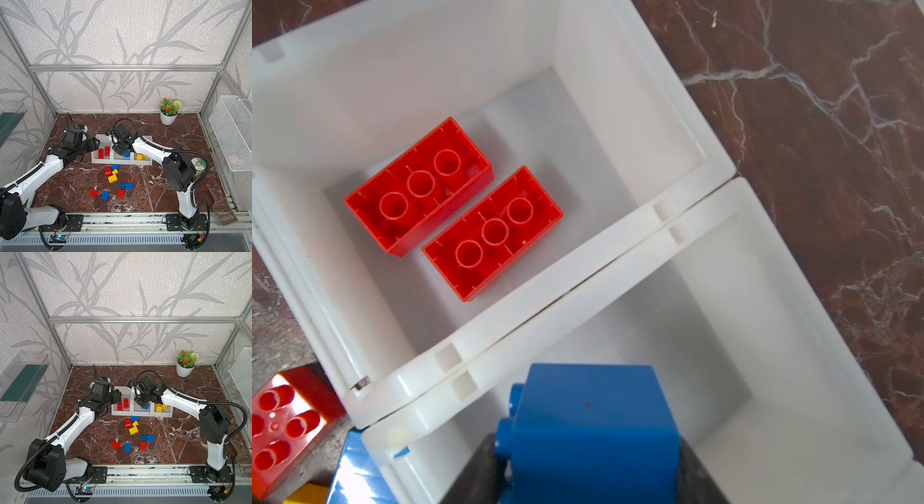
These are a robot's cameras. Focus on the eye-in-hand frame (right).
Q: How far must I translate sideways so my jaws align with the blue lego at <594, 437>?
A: right by 5 mm
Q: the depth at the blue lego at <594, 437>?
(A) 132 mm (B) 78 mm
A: B
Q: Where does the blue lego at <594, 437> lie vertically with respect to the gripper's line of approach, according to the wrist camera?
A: up by 18 mm
